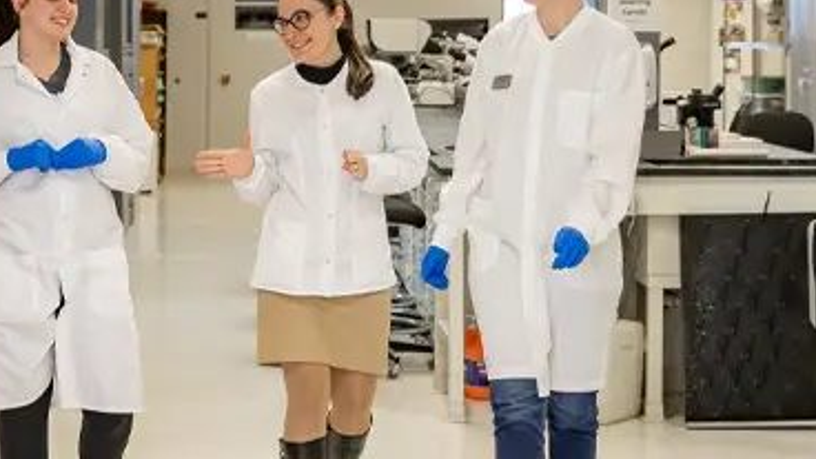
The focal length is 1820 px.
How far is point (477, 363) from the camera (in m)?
6.254
